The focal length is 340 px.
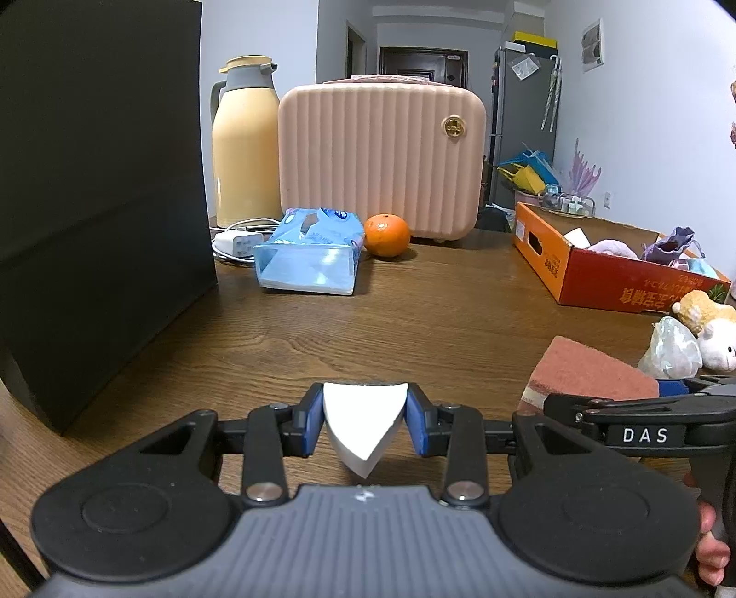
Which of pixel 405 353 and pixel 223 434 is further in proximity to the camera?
pixel 405 353

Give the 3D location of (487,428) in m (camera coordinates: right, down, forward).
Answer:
(0.038, 0.038, 0.099)

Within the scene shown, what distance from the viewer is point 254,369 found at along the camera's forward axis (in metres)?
0.250

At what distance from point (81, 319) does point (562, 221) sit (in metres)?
0.651

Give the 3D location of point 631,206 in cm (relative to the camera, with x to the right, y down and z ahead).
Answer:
(130.5, -49.6, 126.5)

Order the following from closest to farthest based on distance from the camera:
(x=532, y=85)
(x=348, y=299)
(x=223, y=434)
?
(x=223, y=434) < (x=348, y=299) < (x=532, y=85)

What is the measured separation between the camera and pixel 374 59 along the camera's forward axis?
3.674m

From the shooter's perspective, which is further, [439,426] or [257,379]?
[257,379]

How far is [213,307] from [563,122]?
2.976 metres

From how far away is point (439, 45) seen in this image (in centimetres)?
352.8

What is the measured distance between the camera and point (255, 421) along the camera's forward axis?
0.092m

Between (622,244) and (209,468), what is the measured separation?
45.1cm

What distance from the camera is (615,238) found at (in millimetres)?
501

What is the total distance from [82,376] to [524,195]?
9.235 ft

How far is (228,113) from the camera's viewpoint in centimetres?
46.9

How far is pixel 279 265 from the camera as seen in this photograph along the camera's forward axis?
1.115 ft

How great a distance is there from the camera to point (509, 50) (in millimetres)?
2124

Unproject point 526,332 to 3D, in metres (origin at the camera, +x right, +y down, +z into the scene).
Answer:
(0.152, 0.024, 0.303)

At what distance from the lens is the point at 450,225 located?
0.479 metres

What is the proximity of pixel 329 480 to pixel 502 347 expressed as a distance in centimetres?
18.7

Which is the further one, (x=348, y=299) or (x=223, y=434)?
(x=348, y=299)

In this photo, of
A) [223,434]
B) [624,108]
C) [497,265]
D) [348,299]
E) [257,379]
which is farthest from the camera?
[624,108]

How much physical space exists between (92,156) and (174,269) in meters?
0.142
